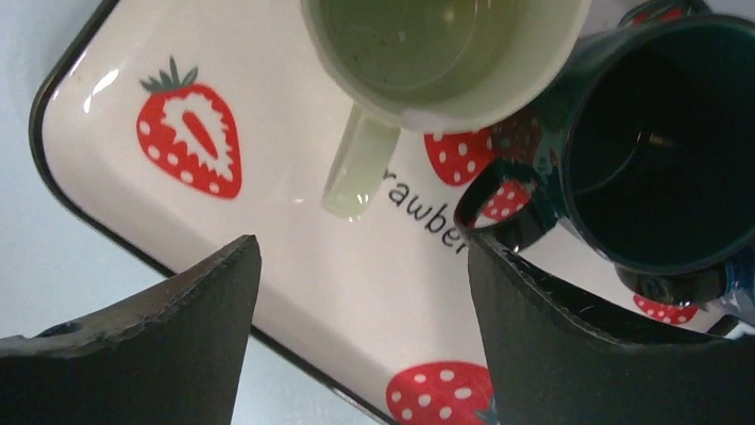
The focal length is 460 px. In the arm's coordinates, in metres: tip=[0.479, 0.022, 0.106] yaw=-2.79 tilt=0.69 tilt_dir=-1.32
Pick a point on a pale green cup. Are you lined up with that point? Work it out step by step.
Pale green cup: at (445, 14)
Where the gripper would land if lowered vertically: (351, 194)
Offset right in the picture ≈ 0.045 m
Offset up in the picture ≈ 0.087 m
Picture right, in the arm's axes = (cos(yaw), sin(yaw)) = (cos(-2.79), sin(-2.79)) = (-0.939, -0.344)
Picture up, in the arm's axes = (-sin(yaw), cos(yaw)) = (0.344, -0.939)
Move = offset right × picture right + offset up × picture up = 0.045 × (-0.939, -0.344) + 0.087 × (0.344, -0.939) = (-0.012, -0.097) m
Goal = tip + move = (0.479, 0.022) + (-0.012, -0.097) = (0.467, -0.075) m
Distance to move = √((-0.012)² + (-0.097)²) = 0.098 m
Lined up (within 0.02 m)? 0.098 ≥ 0.02, so no
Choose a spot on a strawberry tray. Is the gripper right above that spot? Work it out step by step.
Strawberry tray: at (190, 108)
Where the gripper would land if lowered vertically: (351, 194)
Offset right in the picture ≈ -0.077 m
Offset up in the picture ≈ 0.044 m
Picture right, in the arm's axes = (cos(yaw), sin(yaw)) = (cos(-2.79), sin(-2.79)) = (-0.939, -0.344)
Picture up, in the arm's axes = (-sin(yaw), cos(yaw)) = (0.344, -0.939)
Move = offset right × picture right + offset up × picture up = -0.077 × (-0.939, -0.344) + 0.044 × (0.344, -0.939) = (0.087, -0.015) m
Goal = tip + move = (0.479, 0.022) + (0.087, -0.015) = (0.566, 0.007) m
Distance to move = √(0.087² + (-0.015)²) = 0.088 m
Lined up (within 0.02 m)? 0.088 ≥ 0.02, so no
